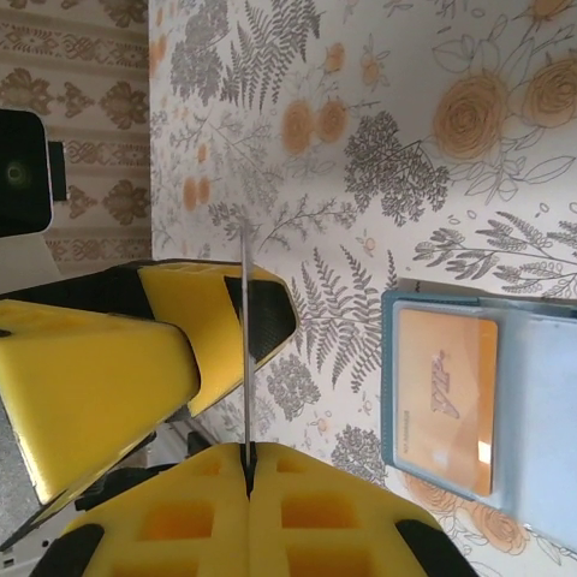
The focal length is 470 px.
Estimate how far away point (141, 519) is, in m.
0.065
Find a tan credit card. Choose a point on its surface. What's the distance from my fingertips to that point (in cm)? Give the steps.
Where the fingertips would meet: pixel (248, 466), depth: about 9.3 cm
Tan credit card: pixel (446, 351), depth: about 23.4 cm
Ahead = object depth - fingertip depth = 23.4 - 9.3 = 14.1 cm
Right of the fingertips: about 10.1 cm
Down from the fingertips: about -0.4 cm
Total distance = sqrt(ahead^2 + right^2 + down^2) = sqrt(14.1^2 + 10.1^2 + (-0.4)^2) = 17.3 cm
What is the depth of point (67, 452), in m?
0.091
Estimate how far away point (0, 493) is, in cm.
9.9
